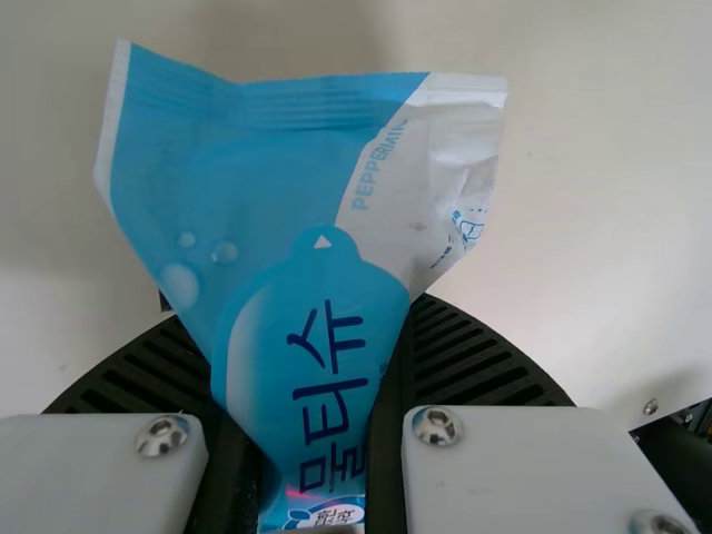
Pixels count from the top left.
the depth at the surface at (673, 398)? Roughly 34.1 cm from the viewpoint.
Which object, the surface at (419, 327) or the surface at (628, 304), has more distance to the camera? I'd go with the surface at (628, 304).
The surface at (419, 327) and the surface at (673, 398): distance? Straight line: 35.0 cm.
Quick one: depth of the surface at (50, 18)? Roughly 9.6 cm.
Work out how far the surface at (260, 305) is from the camera's viewpoint. 7.9 cm from the camera.
I'm trying to tell which is farther from the camera, the surface at (626, 326) or the surface at (564, 250). The surface at (626, 326) is the more distant one.
How much distance lies between the surface at (50, 18) and the surface at (564, 250), point to point? Somewhere around 20.6 cm.
Please compute the straight-line distance between the surface at (626, 326) and the surface at (260, 305). Looks like 26.0 cm.
